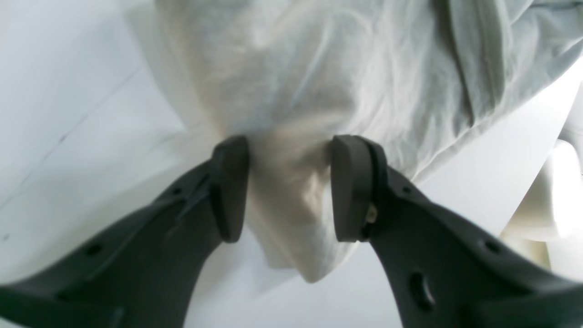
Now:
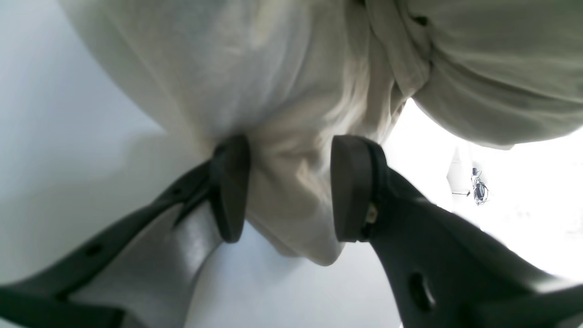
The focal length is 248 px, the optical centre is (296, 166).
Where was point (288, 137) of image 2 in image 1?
[425, 14]
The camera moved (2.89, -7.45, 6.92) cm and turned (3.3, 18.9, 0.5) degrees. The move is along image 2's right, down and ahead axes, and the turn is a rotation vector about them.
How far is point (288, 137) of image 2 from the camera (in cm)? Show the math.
In image 1: (425, 14)
Lens distortion: small
Corrected for the turn = (425, 14) rotated by (-3.3, -18.9, -0.5) degrees = (330, 46)
Shift in y = 46 - 137 = -91 px
Pixels from centre = 46 - 166 = -120 px
Depth = (focal length * move down - pixels from centre * move ahead) / shift = (248 * (-7.45) - (-120) * 6.92) / (-91) = (-1847.6 - (-830.4)) / (-91) = -1017.2 / (-91) = 11.2 cm
